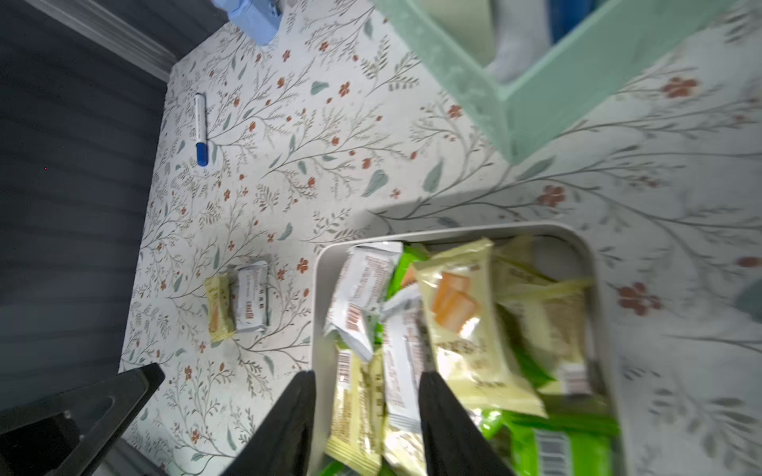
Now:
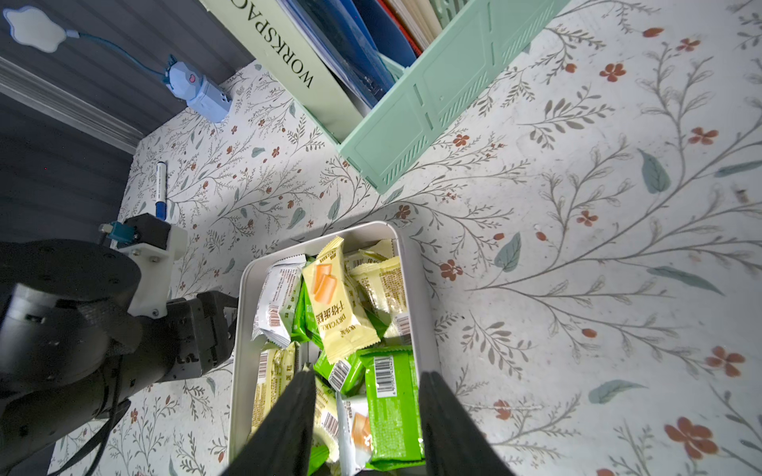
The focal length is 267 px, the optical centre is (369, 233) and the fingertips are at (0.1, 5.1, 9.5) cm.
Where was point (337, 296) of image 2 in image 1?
[477, 329]
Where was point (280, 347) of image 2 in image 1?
[364, 356]
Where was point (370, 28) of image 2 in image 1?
out of view
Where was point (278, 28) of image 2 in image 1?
out of view
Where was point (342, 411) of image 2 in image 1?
out of view
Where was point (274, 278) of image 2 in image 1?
[357, 266]
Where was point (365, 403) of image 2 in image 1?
out of view
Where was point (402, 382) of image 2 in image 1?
[582, 474]
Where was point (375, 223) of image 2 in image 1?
[544, 225]
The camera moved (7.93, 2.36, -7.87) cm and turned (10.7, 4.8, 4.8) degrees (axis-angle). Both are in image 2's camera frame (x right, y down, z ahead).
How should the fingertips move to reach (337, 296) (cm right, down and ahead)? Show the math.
In image 1: (477, 329)
Lens distortion: small
Corrected for the turn = (477, 329) rotated by (-10.7, -4.8, -4.8) degrees = (470, 376)
Disparity in x = 470 - 337 = 133 px
Pixels from centre = 470 - 369 = 101 px
Depth = (focal length * move right - pixels from centre * move ahead) / disparity = (267 * 7.93 - 101 * (-7.87)) / 133 = (2117.31 - (-794.87)) / 133 = 2912.18 / 133 = 21.9 cm
Right of the camera ≈ -2.6 cm
Down from the camera ≈ 4.9 cm
Offset = (right, down, depth) - fingertips = (-2.6, 4.9, 21.9) - (0.1, 5.1, 9.5) = (-2.7, -0.2, 12.4) cm
Between the fingers? no
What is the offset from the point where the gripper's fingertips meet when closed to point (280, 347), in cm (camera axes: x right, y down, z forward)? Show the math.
In image 1: (364, 356)
Lens distortion: small
Corrected for the turn = (364, 356) rotated by (-10.7, -4.8, -4.8) degrees = (353, 425)
Disparity in y = 425 - 347 = 78 px
Pixels from centre = 425 - 233 = 192 px
Depth = (focal length * move down - pixels from centre * move ahead) / disparity = (267 * 2.36 - 192 * (-7.87)) / 78 = (630.12 - (-1511.04)) / 78 = 2141.16 / 78 = 27.5 cm
Right of the camera ≈ -9.0 cm
Down from the camera ≈ 10.9 cm
Offset = (right, down, depth) - fingertips = (-9.0, 10.9, 27.5) - (0.1, 5.1, 9.5) = (-9.1, 5.8, 18.0) cm
Between the fingers? no
